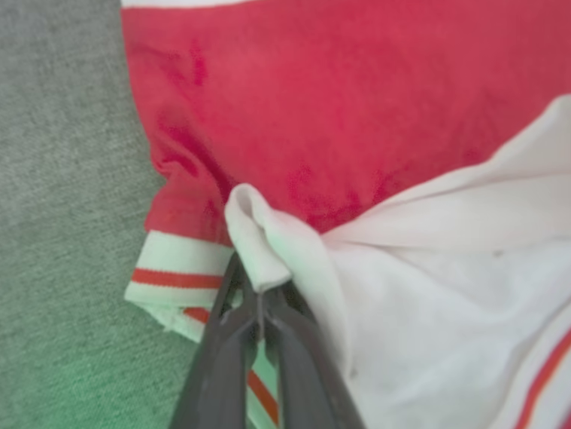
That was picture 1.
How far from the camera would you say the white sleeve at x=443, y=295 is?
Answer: 0.103 m
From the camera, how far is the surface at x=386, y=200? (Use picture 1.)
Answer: 0.109 m
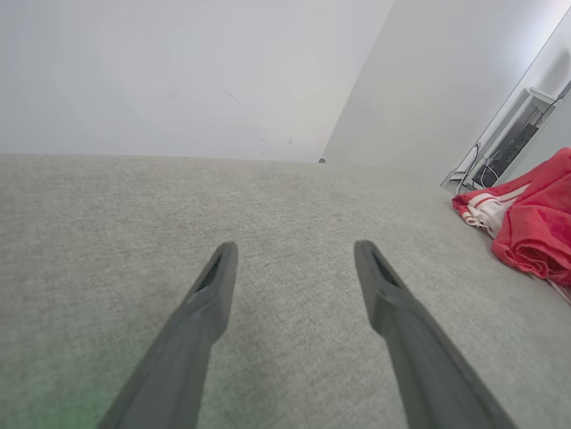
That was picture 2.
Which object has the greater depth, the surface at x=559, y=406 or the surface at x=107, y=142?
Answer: The surface at x=107, y=142
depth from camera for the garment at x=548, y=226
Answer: 0.303 m
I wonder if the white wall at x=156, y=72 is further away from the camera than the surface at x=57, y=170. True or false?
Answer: True
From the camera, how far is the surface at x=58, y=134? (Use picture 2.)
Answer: 0.324 m
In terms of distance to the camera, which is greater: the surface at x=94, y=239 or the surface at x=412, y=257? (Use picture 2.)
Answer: The surface at x=412, y=257
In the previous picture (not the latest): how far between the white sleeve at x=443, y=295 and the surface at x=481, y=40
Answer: 0.081 m
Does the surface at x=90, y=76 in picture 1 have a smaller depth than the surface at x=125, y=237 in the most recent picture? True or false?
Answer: True
